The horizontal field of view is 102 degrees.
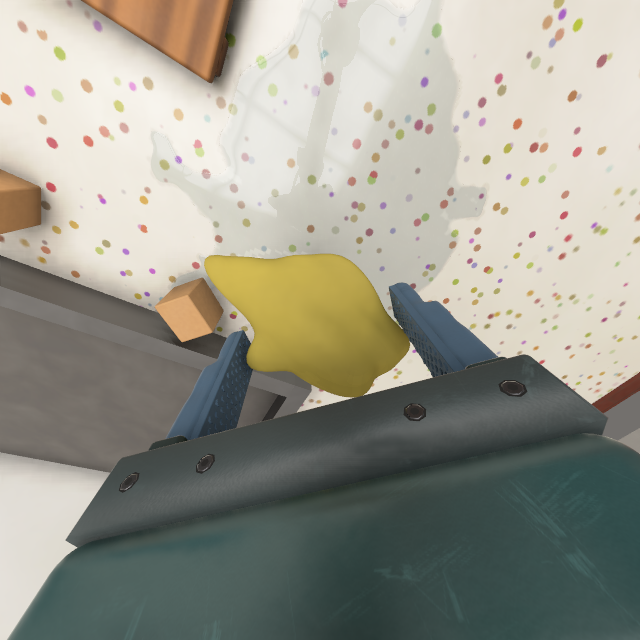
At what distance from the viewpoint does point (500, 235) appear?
298 millimetres

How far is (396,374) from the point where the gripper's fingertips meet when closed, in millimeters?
292

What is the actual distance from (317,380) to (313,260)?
0.064m

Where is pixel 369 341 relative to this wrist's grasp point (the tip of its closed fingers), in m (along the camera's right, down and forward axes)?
(0.027, 0.010, -0.017)

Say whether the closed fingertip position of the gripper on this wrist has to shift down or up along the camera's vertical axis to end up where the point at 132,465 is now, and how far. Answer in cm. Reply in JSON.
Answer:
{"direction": "down", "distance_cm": 3.7}

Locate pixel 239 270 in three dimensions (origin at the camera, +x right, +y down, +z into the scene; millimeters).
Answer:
(-42, -26, 133)

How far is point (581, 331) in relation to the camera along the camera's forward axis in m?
0.380

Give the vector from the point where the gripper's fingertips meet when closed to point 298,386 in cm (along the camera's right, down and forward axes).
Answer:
(-2.8, 8.7, 19.2)

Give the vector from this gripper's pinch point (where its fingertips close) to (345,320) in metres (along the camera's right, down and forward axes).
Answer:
(0.014, -0.001, -0.017)

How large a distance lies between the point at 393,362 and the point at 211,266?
0.371 ft

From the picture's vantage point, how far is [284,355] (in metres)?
0.134

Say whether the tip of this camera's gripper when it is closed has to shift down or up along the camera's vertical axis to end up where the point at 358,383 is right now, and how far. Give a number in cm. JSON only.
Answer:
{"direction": "down", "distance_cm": 3.2}

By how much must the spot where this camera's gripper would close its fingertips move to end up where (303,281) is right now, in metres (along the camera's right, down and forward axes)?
(-0.008, -0.022, -0.019)

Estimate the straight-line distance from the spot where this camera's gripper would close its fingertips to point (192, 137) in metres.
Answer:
0.220

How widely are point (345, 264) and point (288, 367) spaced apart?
0.208 ft

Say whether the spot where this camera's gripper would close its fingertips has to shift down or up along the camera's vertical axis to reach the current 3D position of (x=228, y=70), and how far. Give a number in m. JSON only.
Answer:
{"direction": "up", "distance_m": 0.208}

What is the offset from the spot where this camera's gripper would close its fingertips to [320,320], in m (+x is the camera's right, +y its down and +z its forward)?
(0.001, -0.001, -0.021)

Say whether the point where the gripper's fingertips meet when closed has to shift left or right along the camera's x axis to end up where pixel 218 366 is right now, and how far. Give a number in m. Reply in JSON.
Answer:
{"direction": "left", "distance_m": 0.048}

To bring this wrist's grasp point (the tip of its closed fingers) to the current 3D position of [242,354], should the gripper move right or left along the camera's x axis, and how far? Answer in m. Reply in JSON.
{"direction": "left", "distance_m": 0.041}

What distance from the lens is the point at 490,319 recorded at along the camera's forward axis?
359mm
